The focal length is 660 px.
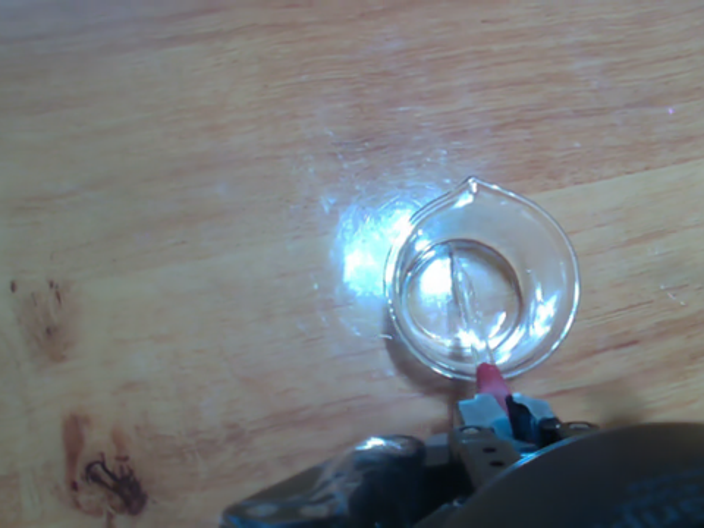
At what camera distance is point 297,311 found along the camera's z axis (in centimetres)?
33.2

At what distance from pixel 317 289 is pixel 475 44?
0.151 m

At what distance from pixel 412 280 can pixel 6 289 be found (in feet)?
0.665

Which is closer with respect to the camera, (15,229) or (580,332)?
(580,332)

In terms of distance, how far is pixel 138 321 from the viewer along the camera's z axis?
13.25 inches

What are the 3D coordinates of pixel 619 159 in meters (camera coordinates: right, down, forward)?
(0.135, -0.053, 0.331)

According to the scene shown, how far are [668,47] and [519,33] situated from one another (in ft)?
0.250

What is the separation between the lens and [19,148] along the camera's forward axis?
350 mm

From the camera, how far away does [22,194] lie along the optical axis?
34.7 centimetres

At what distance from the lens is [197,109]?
347 millimetres

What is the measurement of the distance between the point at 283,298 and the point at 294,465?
0.082 meters

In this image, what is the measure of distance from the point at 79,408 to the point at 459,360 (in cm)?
18.7

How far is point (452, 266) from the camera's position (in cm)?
32.8

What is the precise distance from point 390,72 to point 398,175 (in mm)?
54

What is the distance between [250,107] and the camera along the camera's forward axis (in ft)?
1.134

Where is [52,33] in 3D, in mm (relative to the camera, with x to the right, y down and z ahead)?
(-156, -120, 357)

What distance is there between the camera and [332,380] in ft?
1.075

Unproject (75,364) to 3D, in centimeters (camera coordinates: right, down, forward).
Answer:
(-13.6, 5.0, 33.6)

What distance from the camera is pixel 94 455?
33.1 centimetres
